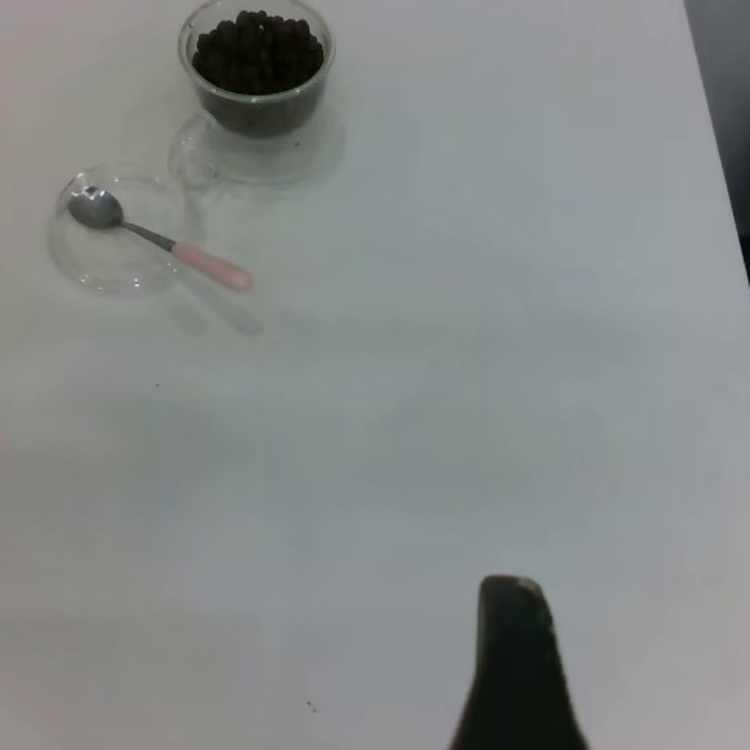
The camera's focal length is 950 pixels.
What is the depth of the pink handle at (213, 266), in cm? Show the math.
Real size ≈ 5.1 cm
Edges: (174, 247), (251, 285)
Size in pixels = √((251 - 174)² + (285 - 247)²) = 86 px
Distance = focal length × real size / size in pixels = 950 × 5.1 / 86 = 56.3 cm
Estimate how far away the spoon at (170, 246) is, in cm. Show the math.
Real size ≈ 11.7 cm
Edges: (72, 197), (249, 285)
Size in pixels = √((249 - 72)² + (285 - 197)²) = 198 px
Distance = focal length × real size / size in pixels = 950 × 11.7 / 198 = 56.1 cm
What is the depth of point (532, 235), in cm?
56.2
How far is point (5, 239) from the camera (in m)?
0.544
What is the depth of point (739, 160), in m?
1.097
